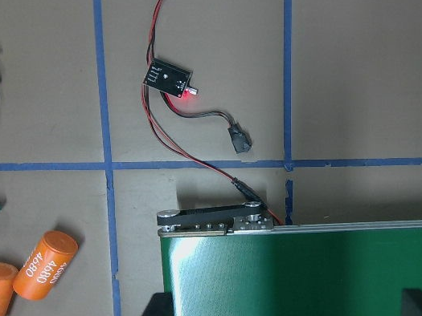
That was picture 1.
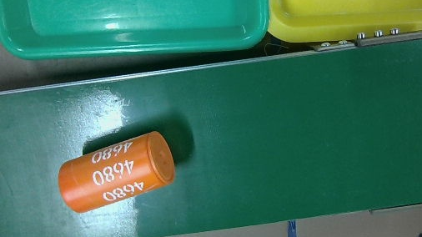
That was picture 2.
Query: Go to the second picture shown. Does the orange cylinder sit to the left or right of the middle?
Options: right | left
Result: left
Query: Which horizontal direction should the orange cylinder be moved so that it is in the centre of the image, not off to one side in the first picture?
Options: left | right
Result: right
